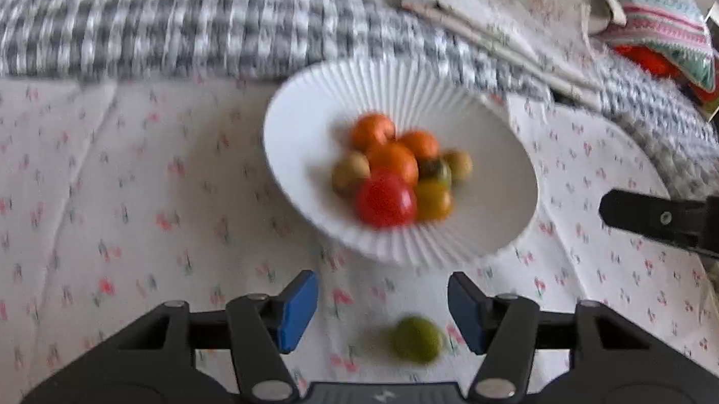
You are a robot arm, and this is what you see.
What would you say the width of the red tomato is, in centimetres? About 3.6 centimeters.
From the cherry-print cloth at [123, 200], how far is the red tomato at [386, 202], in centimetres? About 18.5 centimeters.
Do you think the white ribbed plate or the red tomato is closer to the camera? The red tomato.
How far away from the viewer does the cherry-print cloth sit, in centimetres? About 22.2 centimeters.
